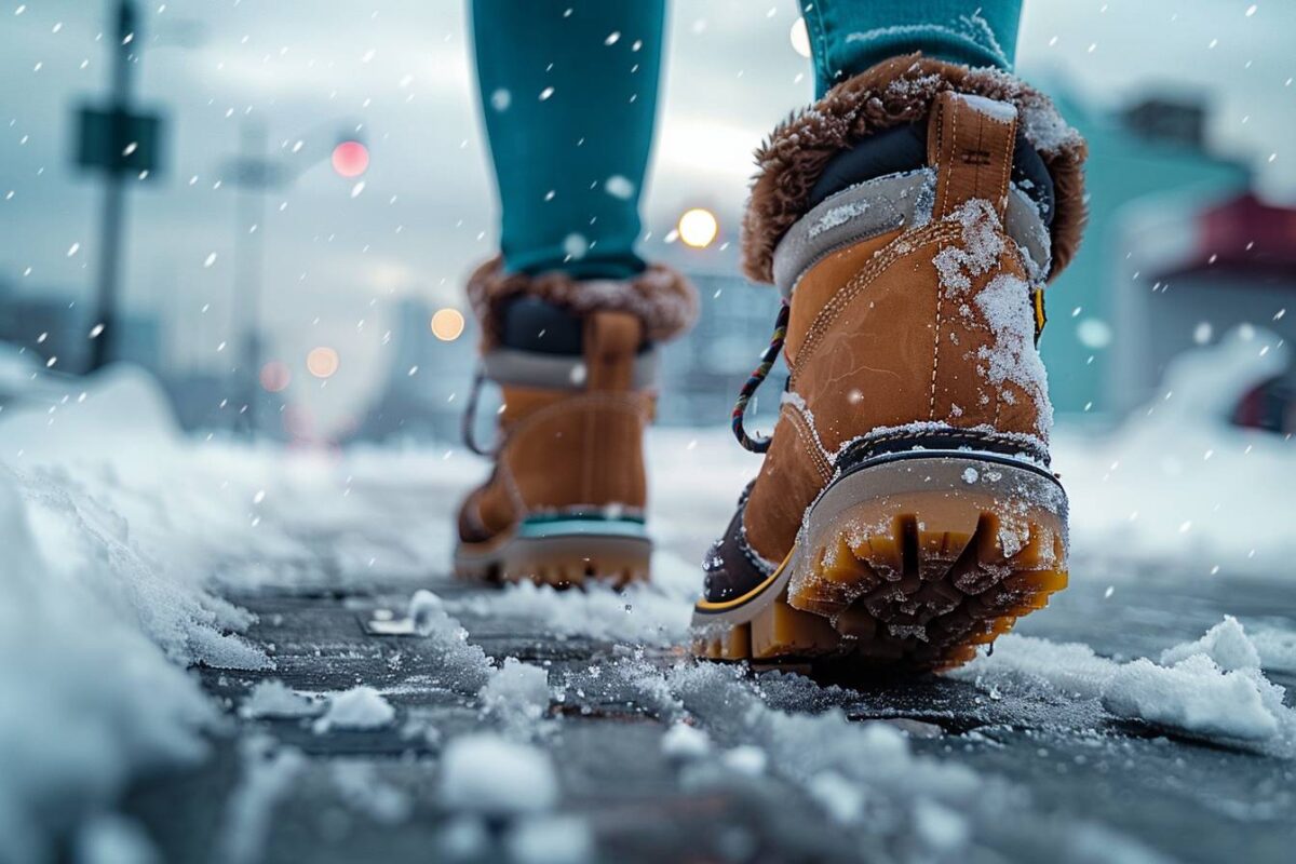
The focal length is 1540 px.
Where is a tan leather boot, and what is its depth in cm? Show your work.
Position in the image: (901, 382)
Edge pixels: (860, 667), (947, 66)
Apparent size = sqrt((947 - 860)^2 + (667 - 66)^2) = 607 px
Real size: about 20.9 cm
Distance from the camera = focal length * real size / apparent size = 1540 * 20.9 / 607 = 53.0 cm
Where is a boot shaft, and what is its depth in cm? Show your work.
Position in the image: (925, 297)
Edge pixels: (888, 436), (973, 97)
Apparent size = sqrt((973 - 888)^2 + (436 - 97)^2) = 349 px
Real size: about 12.1 cm
Distance from the camera = focal length * real size / apparent size = 1540 * 12.1 / 349 = 53.4 cm
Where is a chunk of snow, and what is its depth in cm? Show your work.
Position in the image: (1193, 699)
Edge pixels: (1107, 684), (1277, 718)
Apparent size = sqrt((1277 - 1107)^2 + (718 - 684)^2) = 173 px
Real size: about 5.4 cm
Distance from the camera = focal length * real size / apparent size = 1540 * 5.4 / 173 = 48.1 cm
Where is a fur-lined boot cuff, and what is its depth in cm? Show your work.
Position in the image: (886, 111)
Edge pixels: (758, 163), (1075, 130)
Apparent size = sqrt((1075 - 758)^2 + (163 - 130)^2) = 319 px
Real size: about 11.6 cm
Distance from the camera = focal length * real size / apparent size = 1540 * 11.6 / 319 = 56.0 cm
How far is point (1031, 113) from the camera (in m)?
0.55
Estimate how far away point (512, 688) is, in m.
0.47
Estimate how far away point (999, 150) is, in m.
0.53
